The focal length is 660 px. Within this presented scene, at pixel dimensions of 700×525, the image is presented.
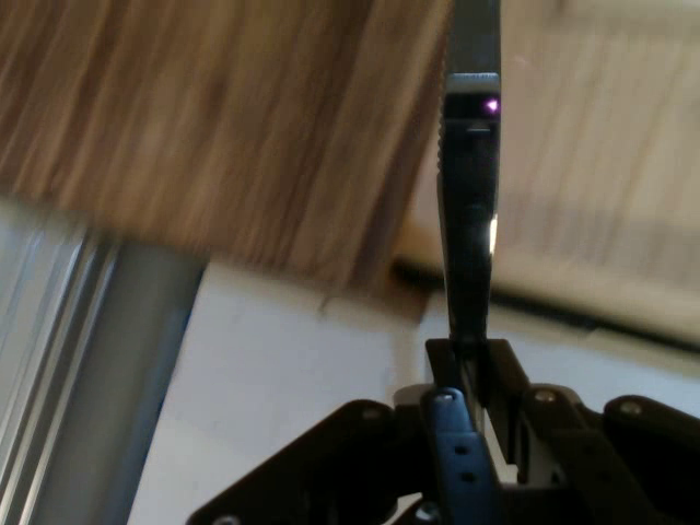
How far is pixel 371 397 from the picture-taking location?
45.1cm

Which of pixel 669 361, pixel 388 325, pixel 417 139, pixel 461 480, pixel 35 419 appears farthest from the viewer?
pixel 35 419

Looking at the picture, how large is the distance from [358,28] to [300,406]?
25.5cm

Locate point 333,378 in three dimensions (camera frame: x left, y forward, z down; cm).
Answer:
(1.2, 46.3, 8.2)

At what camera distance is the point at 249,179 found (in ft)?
1.232

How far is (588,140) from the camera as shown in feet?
1.397

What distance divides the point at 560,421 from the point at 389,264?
0.784ft

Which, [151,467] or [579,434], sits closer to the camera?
[579,434]

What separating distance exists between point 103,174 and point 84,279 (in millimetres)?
177

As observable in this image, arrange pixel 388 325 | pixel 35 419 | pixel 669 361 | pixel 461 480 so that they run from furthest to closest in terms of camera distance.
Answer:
1. pixel 35 419
2. pixel 388 325
3. pixel 669 361
4. pixel 461 480

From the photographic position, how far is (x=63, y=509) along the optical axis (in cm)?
52.7

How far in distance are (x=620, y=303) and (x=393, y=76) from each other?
0.571ft

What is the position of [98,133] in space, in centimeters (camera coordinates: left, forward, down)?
(15.7, 41.6, -8.0)

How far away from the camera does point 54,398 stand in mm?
554

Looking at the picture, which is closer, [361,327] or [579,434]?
[579,434]

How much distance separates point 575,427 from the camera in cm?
12.4

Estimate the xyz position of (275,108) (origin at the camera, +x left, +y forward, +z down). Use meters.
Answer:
(0.043, 0.374, -0.086)

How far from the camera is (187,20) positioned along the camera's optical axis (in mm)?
402

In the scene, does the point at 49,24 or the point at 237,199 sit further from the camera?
the point at 49,24

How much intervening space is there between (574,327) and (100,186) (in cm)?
31.0

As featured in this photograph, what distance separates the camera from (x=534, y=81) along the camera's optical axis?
0.437 m

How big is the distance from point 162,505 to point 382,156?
304mm

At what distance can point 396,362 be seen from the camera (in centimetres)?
45.3
